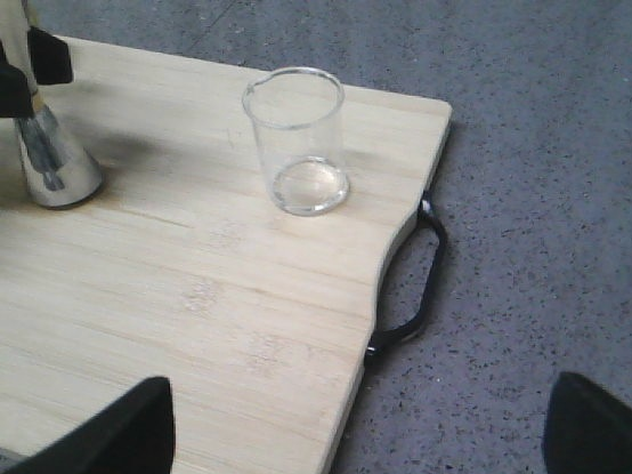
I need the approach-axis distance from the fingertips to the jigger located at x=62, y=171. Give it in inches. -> 7.7 inches
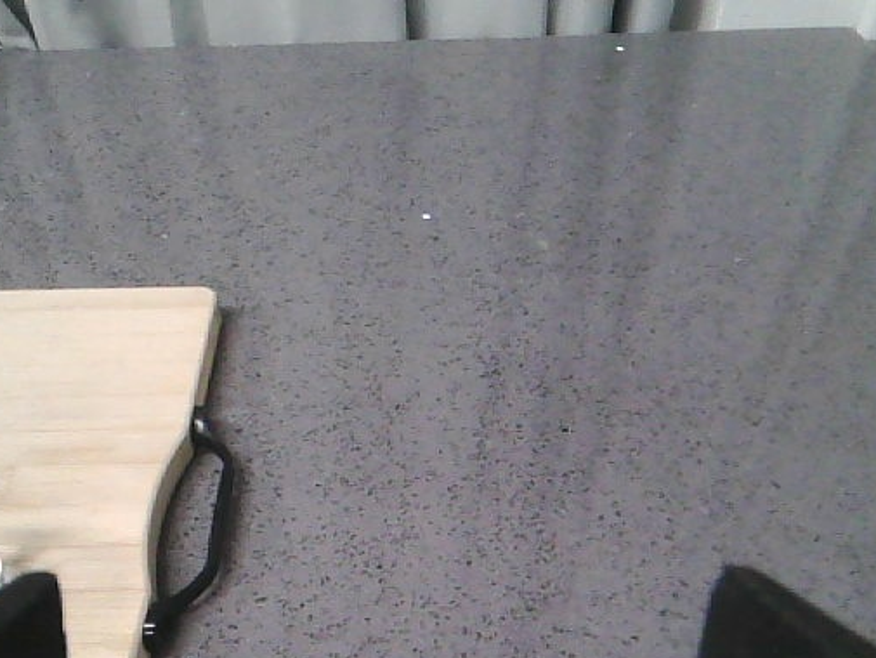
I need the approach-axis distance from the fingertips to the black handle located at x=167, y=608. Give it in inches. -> 6.4 inches
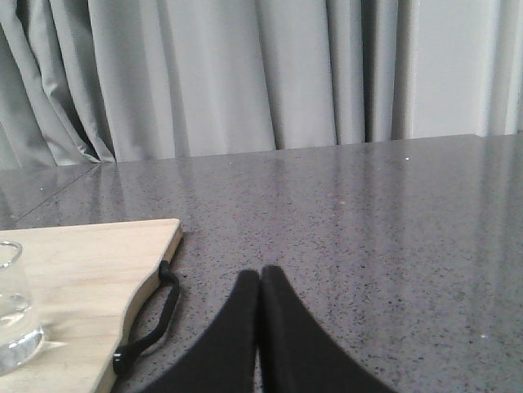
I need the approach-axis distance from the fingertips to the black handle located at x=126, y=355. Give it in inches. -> 3.5 inches
